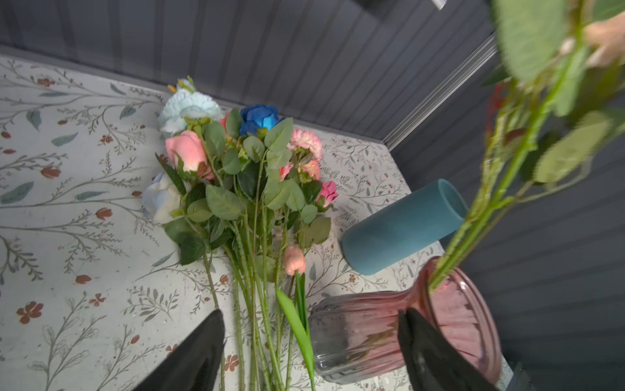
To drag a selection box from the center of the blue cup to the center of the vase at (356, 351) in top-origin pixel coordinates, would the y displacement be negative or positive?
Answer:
positive
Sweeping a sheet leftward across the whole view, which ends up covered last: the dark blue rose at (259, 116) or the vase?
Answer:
the dark blue rose
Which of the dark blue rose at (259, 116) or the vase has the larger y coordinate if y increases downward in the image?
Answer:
the vase
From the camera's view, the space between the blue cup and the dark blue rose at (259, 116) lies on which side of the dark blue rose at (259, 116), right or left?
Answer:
right
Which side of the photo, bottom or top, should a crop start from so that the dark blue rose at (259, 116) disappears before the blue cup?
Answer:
top
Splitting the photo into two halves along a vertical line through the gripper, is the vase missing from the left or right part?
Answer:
left
